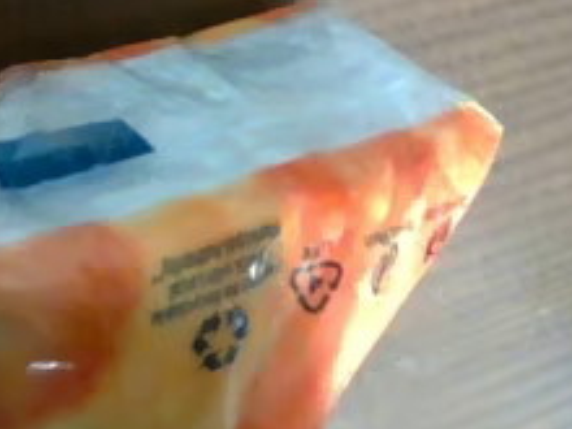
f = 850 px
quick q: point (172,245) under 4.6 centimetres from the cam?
no
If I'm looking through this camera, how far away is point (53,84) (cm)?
Point (53,84) sits about 7.4 centimetres away.
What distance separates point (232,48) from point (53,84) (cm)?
I'd say 1.9 centimetres.
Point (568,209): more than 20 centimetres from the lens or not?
no
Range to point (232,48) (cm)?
About 8.3 centimetres.
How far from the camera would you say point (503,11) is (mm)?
Roughly 111 millimetres from the viewpoint.
